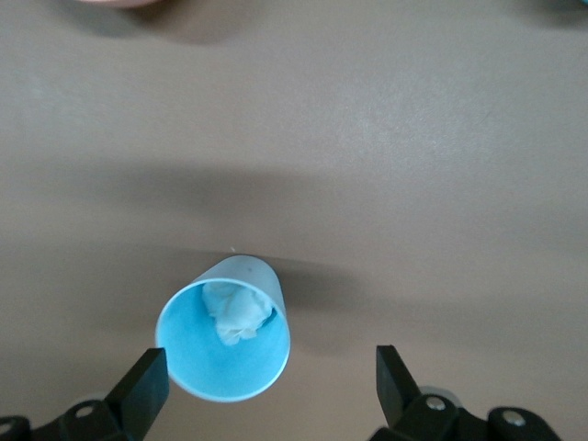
At what distance from the camera does the surface at (x=412, y=25) appear? [centimeters] -> 23.6 cm.
From where this photo was taken, how far away is the surface at (x=412, y=37)? [centimeters] -> 23.8 cm.
Depth of the surface at (x=460, y=258) from the viewer? [centimeters] -> 26.5 cm.
Can you tell how far the surface at (x=517, y=140) is from the camera? [centimeters] -> 24.7 cm.
